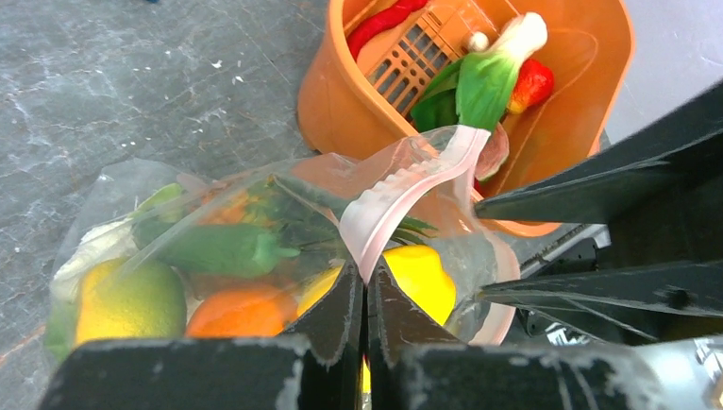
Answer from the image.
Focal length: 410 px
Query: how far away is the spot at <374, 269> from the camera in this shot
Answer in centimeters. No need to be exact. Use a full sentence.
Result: The spot at <374, 269> has a depth from the camera of 13cm.
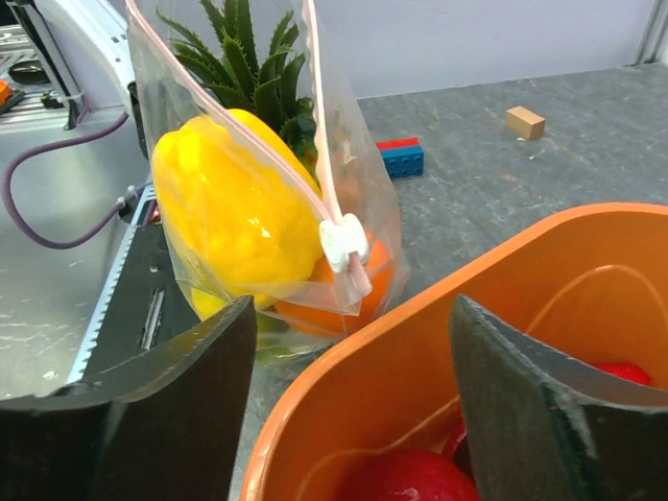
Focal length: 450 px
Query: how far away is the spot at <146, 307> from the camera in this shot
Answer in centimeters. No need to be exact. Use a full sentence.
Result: The spot at <146, 307> has a depth from the camera of 45cm.
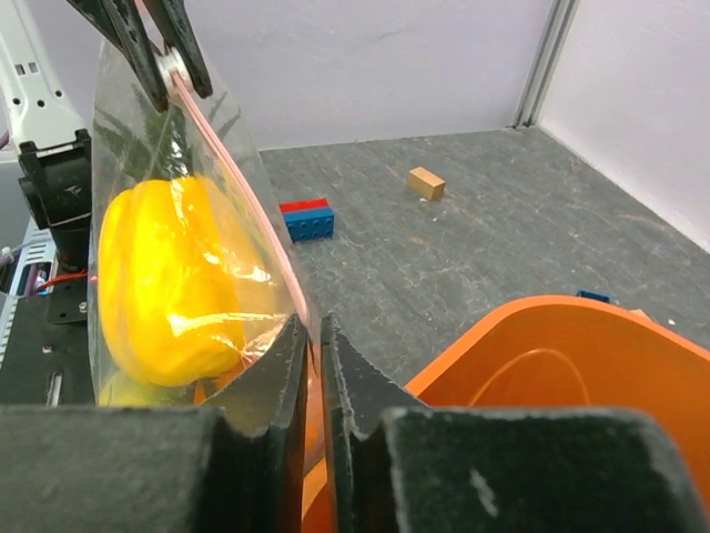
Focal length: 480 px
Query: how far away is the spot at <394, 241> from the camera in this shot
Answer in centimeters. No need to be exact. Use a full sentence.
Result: The spot at <394, 241> has a depth from the camera of 60cm.
